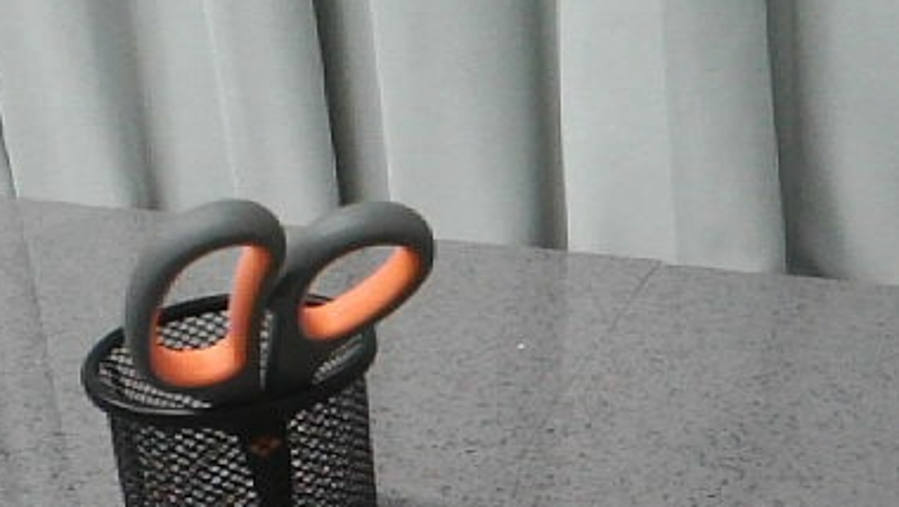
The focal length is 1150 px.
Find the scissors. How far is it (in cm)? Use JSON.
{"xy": [242, 370], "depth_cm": 30.7}
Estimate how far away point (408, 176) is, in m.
0.720
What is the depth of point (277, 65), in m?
0.724
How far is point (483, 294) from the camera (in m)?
0.638
